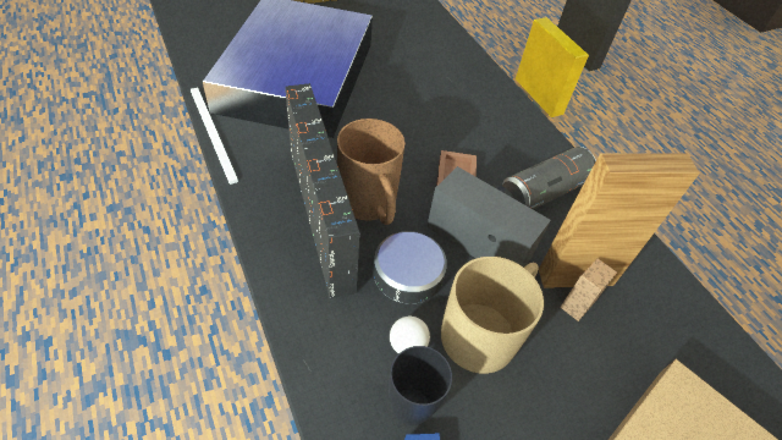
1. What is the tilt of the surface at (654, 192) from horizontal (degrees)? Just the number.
90
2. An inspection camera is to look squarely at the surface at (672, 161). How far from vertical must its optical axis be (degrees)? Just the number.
0
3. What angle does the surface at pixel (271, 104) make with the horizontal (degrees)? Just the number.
90
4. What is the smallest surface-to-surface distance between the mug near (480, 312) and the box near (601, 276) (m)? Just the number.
0.04
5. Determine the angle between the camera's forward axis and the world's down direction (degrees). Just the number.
39
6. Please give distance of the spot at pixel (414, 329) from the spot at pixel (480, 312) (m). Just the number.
0.10
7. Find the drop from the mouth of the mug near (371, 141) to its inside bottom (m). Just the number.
0.10
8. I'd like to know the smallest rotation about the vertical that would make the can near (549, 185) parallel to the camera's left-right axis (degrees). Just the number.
32
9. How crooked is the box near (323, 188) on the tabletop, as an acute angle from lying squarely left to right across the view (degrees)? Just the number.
73
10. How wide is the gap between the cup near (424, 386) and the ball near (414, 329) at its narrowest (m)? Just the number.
0.02
